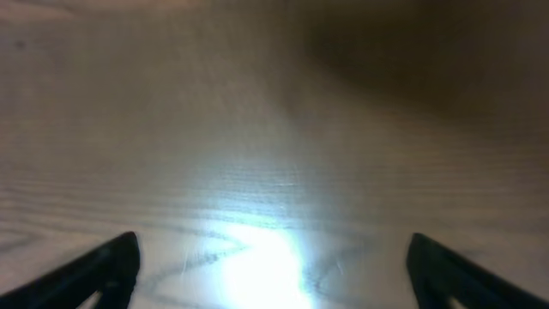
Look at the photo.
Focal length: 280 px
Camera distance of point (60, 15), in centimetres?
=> I'd estimate 21.4 centimetres.
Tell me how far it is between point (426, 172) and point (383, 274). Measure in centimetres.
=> About 8.1 centimetres, straight-line.
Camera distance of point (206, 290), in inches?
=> Maybe 8.9 inches.
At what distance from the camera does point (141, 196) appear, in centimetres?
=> It's roughly 22.4 centimetres from the lens.
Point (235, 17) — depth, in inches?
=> The camera is 7.8 inches from point (235, 17).
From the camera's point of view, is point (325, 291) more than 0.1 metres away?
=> Yes.
